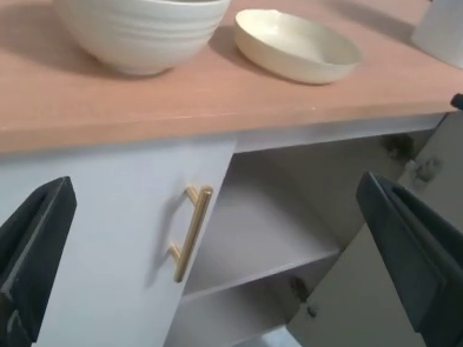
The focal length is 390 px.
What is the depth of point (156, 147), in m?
0.29
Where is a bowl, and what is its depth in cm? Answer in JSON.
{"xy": [141, 28], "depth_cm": 25.7}
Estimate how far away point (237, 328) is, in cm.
88.7
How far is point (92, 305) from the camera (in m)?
0.43
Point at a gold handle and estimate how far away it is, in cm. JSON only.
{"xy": [199, 198], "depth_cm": 36.3}
